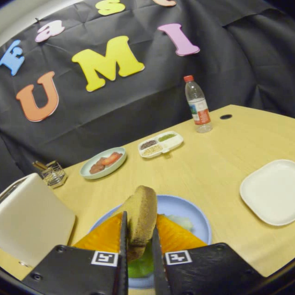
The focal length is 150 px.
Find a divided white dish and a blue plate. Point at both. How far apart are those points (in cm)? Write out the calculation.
Divided white dish: pixel (161, 144), depth ≈ 54.7 cm
Blue plate: pixel (185, 208), depth ≈ 21.4 cm
Gap across the image ≈ 12.4 cm
Depth gap = 54.7 − 21.4 = 33.3 cm
Distance = √(gap across the image² + depth gap²) = √(12.4² + 33.3²) = 35.5 cm
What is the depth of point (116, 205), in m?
0.318
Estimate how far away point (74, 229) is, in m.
0.269
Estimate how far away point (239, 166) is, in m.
0.274
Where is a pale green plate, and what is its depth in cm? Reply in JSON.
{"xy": [103, 162], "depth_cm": 57.6}
